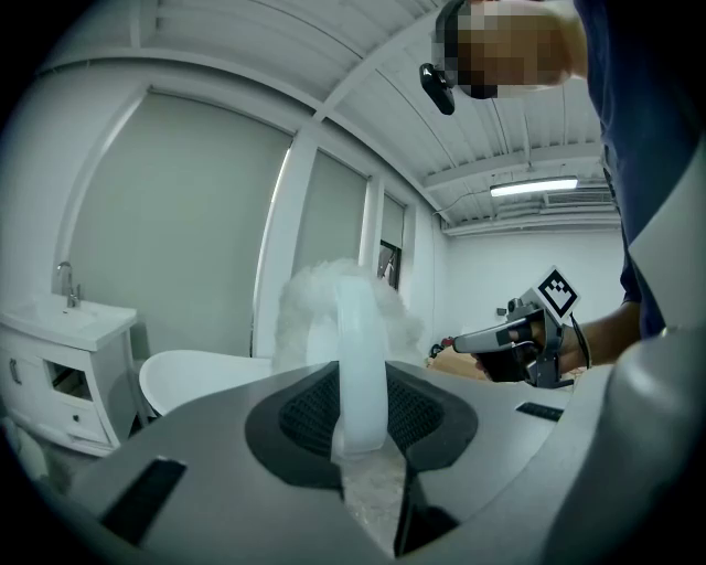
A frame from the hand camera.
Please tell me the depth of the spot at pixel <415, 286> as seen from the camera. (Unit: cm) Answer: The depth is 232.8 cm.
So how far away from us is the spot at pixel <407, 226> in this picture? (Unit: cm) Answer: It's 242.7 cm away.
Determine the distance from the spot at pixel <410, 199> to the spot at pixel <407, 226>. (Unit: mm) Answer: Straight line: 421 mm.
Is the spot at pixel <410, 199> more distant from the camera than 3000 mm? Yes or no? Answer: No
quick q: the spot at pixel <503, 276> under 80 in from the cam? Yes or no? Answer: No
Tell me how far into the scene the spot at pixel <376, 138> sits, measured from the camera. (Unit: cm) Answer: About 146.0 cm from the camera.
